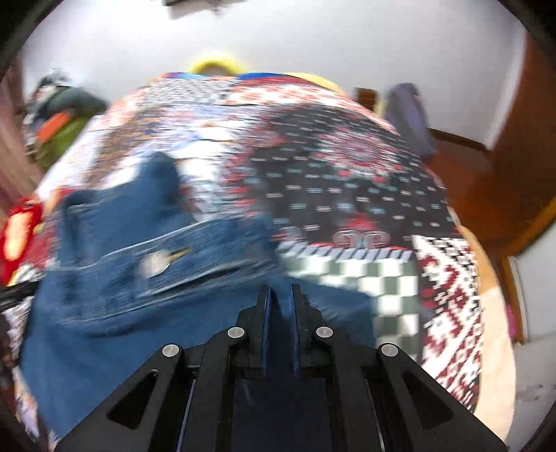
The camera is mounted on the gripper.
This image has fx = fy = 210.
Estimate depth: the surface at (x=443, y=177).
Approximately 970 millimetres.
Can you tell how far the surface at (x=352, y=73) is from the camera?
I'd say 922 millimetres.
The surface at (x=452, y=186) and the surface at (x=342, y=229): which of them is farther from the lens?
The surface at (x=452, y=186) is the more distant one.
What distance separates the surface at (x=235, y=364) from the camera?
The surface at (x=235, y=364) sits about 64 millimetres away.
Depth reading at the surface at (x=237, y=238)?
It's 144 millimetres away.
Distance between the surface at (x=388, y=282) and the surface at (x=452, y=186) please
1265 millimetres
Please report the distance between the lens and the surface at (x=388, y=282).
The camera is 142 millimetres from the surface at (x=388, y=282).
